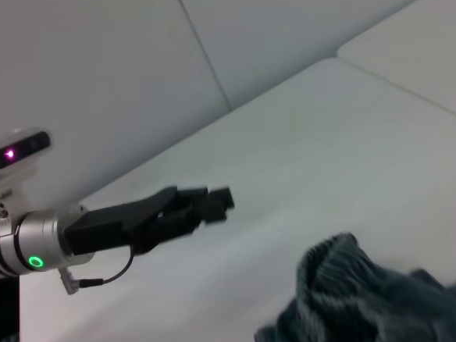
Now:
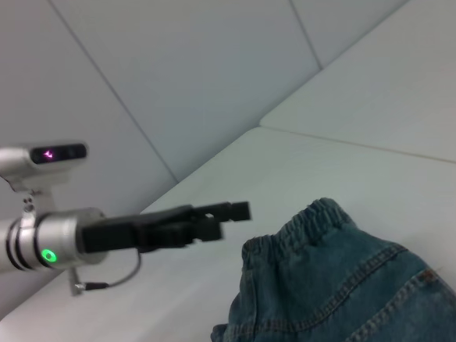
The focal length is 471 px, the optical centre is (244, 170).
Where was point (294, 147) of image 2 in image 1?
[378, 99]
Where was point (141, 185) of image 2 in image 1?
[192, 107]
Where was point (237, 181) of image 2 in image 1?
[303, 127]
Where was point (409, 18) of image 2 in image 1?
out of view
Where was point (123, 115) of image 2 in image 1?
[182, 24]
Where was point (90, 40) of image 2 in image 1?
out of view
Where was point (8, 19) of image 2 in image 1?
out of view
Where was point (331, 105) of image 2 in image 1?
[432, 50]
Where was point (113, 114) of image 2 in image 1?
[171, 22]
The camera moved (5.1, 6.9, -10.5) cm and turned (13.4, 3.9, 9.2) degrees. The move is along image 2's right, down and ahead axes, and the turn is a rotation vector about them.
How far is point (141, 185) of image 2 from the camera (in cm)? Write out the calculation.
Match in image 1: (192, 107)
Lens distortion: small
Without the rotation = (192, 107) rotated by (-13.4, -3.9, -9.2) degrees = (159, 229)
Shift in y = 229 - 185 = 44 px
Pixels from centre = 229 - 170 = 59 px
Depth = (focal length * move down - pixels from centre * move ahead) / shift = (471 * 6.9 - 59 * (-10.5)) / 44 = (3249.9 - (-619.5)) / 44 = 3869.4 / 44 = 87.9 cm
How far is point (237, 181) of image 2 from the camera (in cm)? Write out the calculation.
Match in image 1: (303, 127)
Lens distortion: small
Without the rotation = (303, 127) rotated by (-13.4, -3.9, -9.2) degrees = (272, 231)
Shift in y = 231 - 181 = 50 px
Pixels from centre = 231 - 170 = 61 px
Depth = (focal length * move down - pixels from centre * move ahead) / shift = (471 * 6.9 - 61 * (-10.5)) / 50 = (3249.9 - (-640.5)) / 50 = 3890.4 / 50 = 77.8 cm
